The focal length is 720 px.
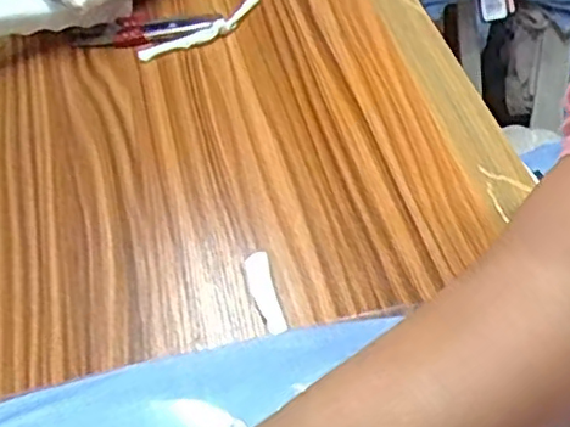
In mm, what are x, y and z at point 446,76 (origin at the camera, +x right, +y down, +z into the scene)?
(108, -92, 468)

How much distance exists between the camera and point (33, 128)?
1.517 ft

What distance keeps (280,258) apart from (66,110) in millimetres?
184

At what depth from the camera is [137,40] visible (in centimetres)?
50.8

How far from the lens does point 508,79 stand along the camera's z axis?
1.134m

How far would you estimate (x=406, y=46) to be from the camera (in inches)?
19.53

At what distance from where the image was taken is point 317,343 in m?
0.266

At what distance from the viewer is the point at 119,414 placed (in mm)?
246

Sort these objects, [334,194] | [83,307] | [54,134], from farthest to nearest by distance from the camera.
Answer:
[54,134] → [334,194] → [83,307]

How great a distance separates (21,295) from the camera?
382 millimetres

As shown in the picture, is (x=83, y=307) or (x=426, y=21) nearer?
(x=83, y=307)

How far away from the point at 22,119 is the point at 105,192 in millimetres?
84

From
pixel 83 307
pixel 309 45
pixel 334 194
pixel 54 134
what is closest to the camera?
pixel 83 307

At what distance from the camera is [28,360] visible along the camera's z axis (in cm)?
35.6

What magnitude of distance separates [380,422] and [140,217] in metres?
0.249

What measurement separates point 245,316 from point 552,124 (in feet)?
2.874

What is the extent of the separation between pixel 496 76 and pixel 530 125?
10.6 cm

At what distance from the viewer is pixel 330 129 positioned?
1.471ft

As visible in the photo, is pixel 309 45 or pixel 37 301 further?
pixel 309 45

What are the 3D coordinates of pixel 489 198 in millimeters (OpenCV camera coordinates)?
(115, -8, 396)

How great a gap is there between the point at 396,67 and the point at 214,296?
0.694ft

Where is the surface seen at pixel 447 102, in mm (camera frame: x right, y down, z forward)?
(105, -71, 452)

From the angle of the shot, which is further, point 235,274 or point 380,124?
point 380,124
